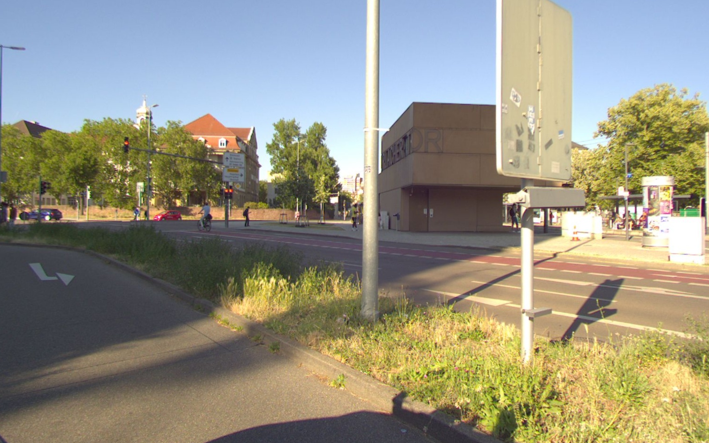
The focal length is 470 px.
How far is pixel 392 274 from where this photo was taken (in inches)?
453

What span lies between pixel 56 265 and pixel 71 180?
6944 cm

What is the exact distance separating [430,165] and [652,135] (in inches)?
2166

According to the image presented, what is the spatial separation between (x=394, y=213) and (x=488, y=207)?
6435mm

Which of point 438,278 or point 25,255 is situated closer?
point 438,278

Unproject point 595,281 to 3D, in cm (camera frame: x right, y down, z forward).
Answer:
(522, 126, 1018)

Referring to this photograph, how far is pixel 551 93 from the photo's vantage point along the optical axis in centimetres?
410

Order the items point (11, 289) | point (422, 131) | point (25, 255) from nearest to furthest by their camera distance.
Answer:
point (11, 289), point (25, 255), point (422, 131)

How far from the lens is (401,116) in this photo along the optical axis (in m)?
30.2

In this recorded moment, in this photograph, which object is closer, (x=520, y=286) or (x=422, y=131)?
(x=520, y=286)

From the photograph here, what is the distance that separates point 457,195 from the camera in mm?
30829

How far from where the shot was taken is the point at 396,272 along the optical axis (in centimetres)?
1200

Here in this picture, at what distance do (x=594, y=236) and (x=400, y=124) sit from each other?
13332 millimetres

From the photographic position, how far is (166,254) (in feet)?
46.5

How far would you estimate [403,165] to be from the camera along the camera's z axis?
97.1 feet

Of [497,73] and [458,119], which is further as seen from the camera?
[458,119]

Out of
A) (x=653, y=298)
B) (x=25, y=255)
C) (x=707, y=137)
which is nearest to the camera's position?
(x=653, y=298)

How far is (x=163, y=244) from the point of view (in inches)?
577

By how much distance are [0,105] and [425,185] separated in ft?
94.1

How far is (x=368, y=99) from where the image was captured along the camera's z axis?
577cm

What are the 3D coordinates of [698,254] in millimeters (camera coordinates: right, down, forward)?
(9914, 924, 13476)

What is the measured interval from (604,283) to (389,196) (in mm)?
25742

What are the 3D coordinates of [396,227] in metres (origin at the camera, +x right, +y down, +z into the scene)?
(2.70, 0.38, 30.26)
